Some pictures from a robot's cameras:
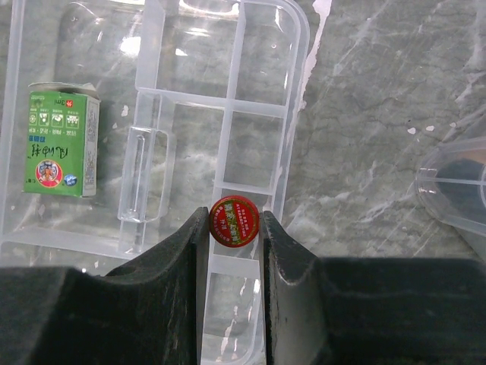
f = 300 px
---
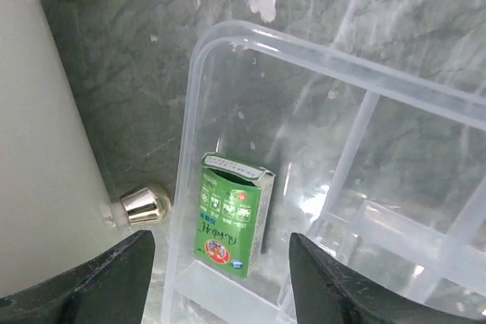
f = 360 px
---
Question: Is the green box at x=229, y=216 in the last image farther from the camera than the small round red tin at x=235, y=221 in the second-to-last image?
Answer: yes

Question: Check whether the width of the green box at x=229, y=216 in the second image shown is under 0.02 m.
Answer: no

